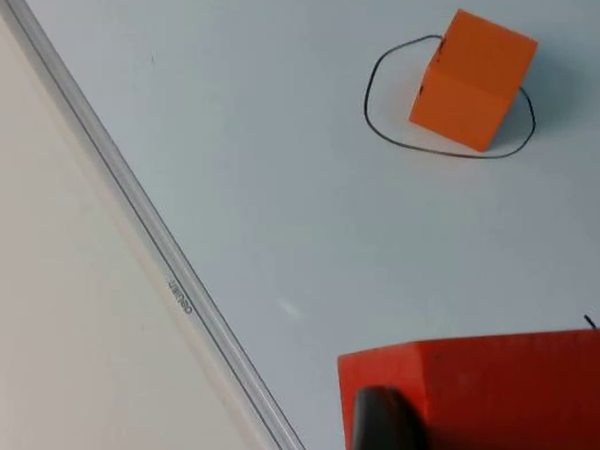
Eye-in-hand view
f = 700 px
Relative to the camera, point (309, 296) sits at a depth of 39.0 centimeters.
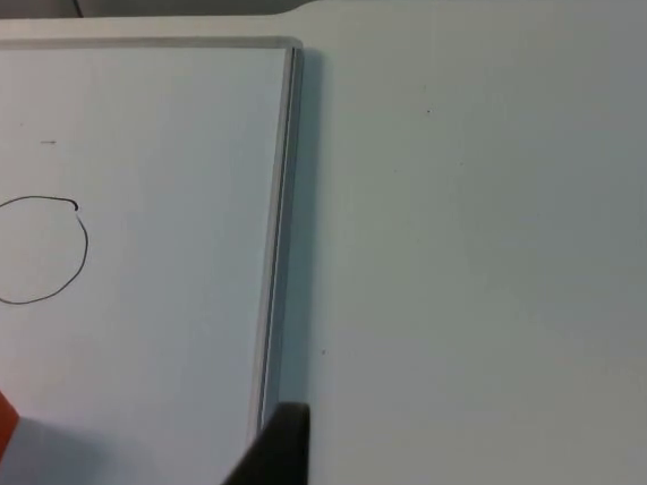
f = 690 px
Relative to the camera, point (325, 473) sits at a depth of 38.6 centimeters.
